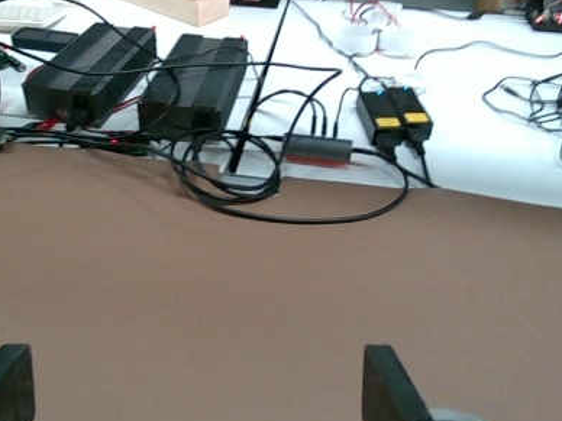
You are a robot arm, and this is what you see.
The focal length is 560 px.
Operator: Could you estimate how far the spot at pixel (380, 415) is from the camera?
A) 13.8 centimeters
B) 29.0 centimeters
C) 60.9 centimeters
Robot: A)
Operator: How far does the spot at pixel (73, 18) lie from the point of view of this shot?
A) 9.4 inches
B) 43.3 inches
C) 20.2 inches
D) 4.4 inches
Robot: B)
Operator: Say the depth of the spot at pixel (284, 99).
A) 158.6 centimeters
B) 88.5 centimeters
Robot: B)
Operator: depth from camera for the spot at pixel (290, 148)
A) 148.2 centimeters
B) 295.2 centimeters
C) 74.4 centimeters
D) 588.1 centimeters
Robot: C)
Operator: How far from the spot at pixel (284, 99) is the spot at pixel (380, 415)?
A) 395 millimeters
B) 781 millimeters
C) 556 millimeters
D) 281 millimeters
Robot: B)
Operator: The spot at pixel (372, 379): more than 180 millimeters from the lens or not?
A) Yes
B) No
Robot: B)
